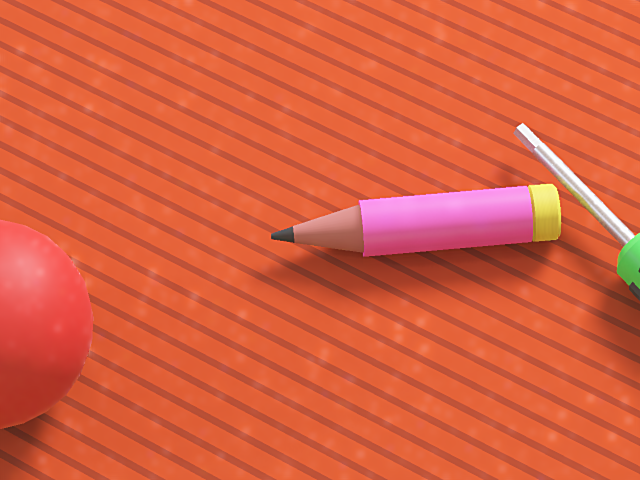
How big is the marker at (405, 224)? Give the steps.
Real span ≈ 9.1 cm
Endpoints: (271, 236), (560, 211)
Span in the image = √((560 − 271)² + (236 − 211)²) = 290 px
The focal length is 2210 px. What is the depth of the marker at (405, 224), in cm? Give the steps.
Depth = focal length × real span ÷ span in the image = 2210 × 9.1 ÷ 290 = 69.3 cm
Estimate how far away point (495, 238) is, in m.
0.70
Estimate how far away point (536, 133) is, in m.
0.73
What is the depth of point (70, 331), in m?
0.65
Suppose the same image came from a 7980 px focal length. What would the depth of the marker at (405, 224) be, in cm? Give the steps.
Depth = focal length × real span ÷ span in the image = 7980 × 9.1 ÷ 290 = 250.4 cm
